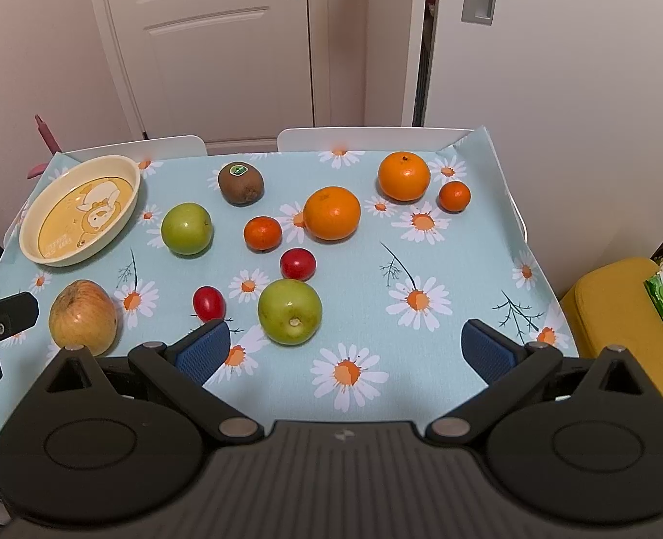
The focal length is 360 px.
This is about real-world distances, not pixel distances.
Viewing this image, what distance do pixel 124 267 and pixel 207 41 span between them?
43.17 inches

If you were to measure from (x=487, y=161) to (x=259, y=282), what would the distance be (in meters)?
0.30

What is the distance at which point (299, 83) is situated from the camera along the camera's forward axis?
1.22 metres

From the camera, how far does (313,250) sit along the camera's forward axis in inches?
14.70

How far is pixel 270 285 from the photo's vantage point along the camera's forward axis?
295 mm

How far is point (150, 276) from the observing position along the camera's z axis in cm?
35.7

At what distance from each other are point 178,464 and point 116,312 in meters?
0.35

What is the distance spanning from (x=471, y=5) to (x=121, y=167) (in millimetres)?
534

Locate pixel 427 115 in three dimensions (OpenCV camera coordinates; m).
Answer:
(0.146, -0.233, 0.504)

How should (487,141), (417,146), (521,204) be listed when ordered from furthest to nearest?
1. (521,204)
2. (417,146)
3. (487,141)

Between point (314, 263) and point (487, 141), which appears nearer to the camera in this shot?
point (314, 263)

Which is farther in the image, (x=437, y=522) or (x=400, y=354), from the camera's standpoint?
(x=400, y=354)

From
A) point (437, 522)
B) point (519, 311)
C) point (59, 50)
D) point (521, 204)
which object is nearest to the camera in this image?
point (437, 522)

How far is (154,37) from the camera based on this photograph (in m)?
1.03

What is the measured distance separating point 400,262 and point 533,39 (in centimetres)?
38.8

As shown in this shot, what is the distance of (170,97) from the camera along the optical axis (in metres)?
1.25

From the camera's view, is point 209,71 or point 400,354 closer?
point 400,354

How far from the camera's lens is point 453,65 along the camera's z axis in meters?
0.43

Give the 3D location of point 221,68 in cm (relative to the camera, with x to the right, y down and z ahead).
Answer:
(-42.1, -74.2, 116.3)

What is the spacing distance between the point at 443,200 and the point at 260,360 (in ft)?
0.86

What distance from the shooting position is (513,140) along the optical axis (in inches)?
20.89

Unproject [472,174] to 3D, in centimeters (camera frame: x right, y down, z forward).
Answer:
(17.9, -11.8, 42.3)

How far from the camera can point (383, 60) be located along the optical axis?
681 mm
